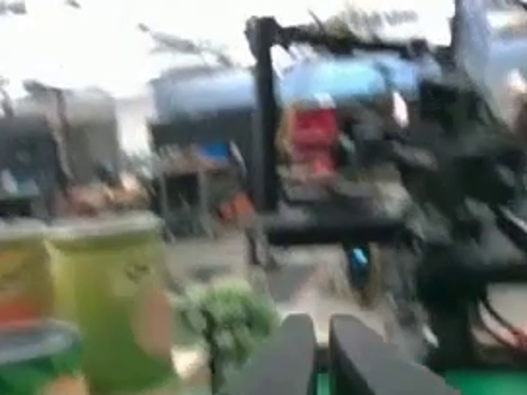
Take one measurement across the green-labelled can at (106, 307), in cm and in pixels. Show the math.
True size ≈ 6.4 cm
Opposite edges: (57, 314), (169, 300)
Apparent size = √((169 - 57)² + (314 - 300)²) = 113 px
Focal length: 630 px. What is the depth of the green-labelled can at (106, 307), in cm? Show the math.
Depth = focal length × true size / apparent size = 630 × 6.4 / 113 = 35.7 cm
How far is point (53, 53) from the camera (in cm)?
535.2
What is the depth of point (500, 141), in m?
0.567
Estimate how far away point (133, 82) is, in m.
5.504
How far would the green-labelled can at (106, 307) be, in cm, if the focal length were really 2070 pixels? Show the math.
Depth = focal length × true size / apparent size = 2070 × 6.4 / 113 = 117.2 cm
